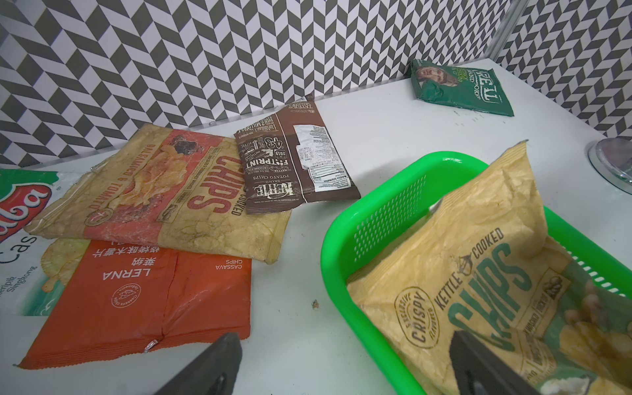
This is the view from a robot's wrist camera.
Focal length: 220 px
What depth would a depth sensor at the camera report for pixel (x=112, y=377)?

225 millimetres

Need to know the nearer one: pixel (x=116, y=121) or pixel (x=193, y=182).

Pixel (x=193, y=182)

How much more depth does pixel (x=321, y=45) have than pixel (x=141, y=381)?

215 millimetres

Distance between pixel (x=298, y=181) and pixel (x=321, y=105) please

240 millimetres

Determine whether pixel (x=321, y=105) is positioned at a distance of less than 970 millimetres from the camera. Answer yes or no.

Yes

